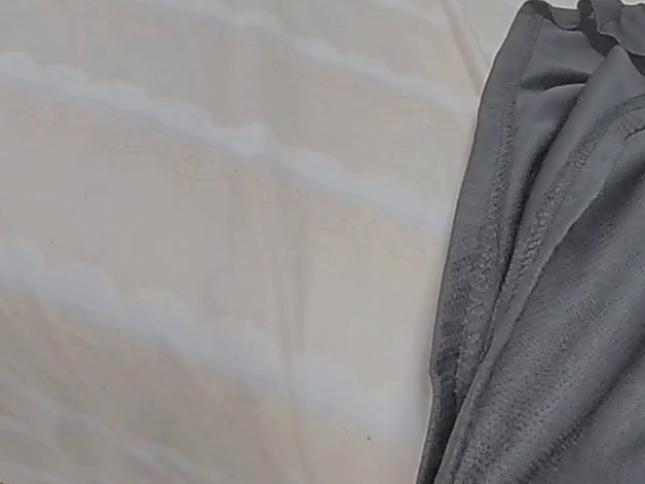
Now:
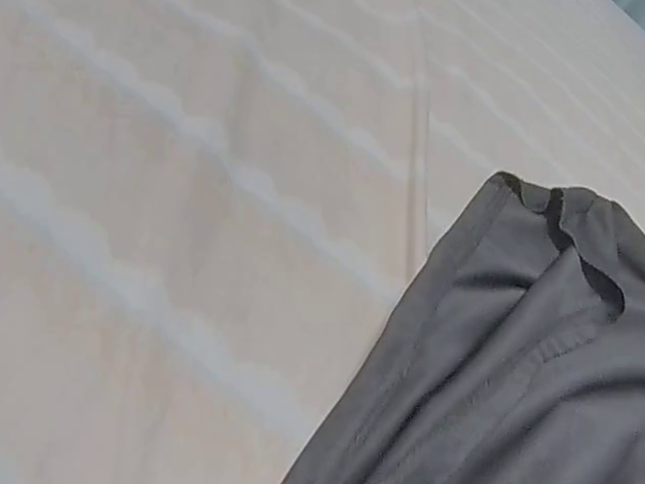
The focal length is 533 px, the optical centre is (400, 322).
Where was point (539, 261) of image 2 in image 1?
[589, 63]
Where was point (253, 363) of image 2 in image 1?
[369, 174]
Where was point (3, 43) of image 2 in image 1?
[52, 8]
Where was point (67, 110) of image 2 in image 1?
[131, 36]
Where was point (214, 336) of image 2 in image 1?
[327, 161]
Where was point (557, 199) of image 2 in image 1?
[587, 11]
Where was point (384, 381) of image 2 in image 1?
[490, 163]
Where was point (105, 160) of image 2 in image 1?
[181, 61]
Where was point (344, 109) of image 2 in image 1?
out of view
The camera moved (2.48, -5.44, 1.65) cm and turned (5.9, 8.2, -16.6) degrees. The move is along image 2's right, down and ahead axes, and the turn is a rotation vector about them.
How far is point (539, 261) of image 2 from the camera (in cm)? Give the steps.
Same point in image 1: (589, 63)
Lens distortion: too large to triangulate
Depth ≈ 28.9 cm
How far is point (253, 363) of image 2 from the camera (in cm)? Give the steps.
Same point in image 1: (369, 174)
Lens distortion: small
Corrected for the turn = (369, 174) rotated by (-5.9, -8.2, 16.6) degrees = (330, 216)
Shift in y = 216 - 363 = -147 px
Pixels from centre = 216 - 322 = -106 px
Depth = (focal length × move down - pixels from centre × move ahead) / shift = (533 × (-5.44) - (-106) × 1.65) / (-147) = (-2899.52 - (-174.9)) / (-147) = -2724.62 / (-147) = 18.5 cm
